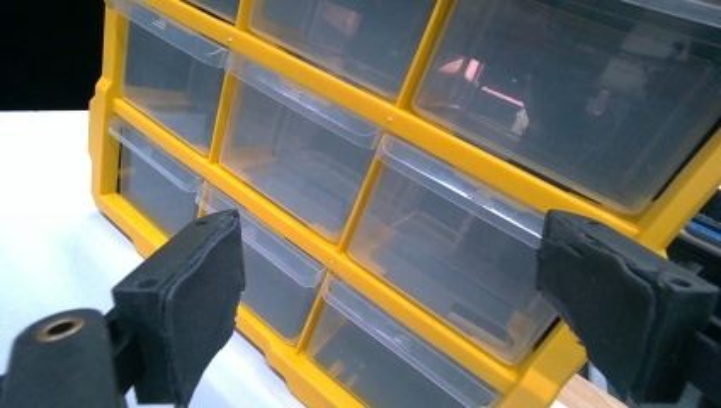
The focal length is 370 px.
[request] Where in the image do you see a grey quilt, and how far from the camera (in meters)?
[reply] I can't answer that: there isn't a grey quilt in the photo.
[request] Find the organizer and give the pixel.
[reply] (425,128)
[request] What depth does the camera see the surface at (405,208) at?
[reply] About 0.202 metres
